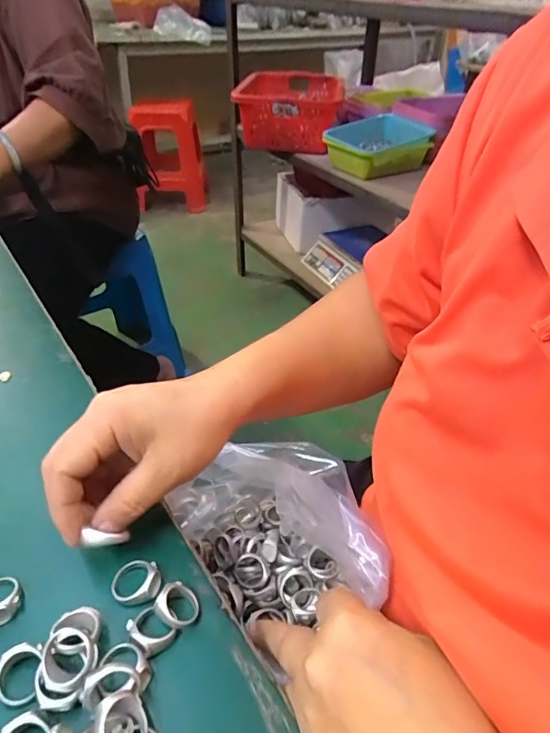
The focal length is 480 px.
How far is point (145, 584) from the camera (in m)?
0.260
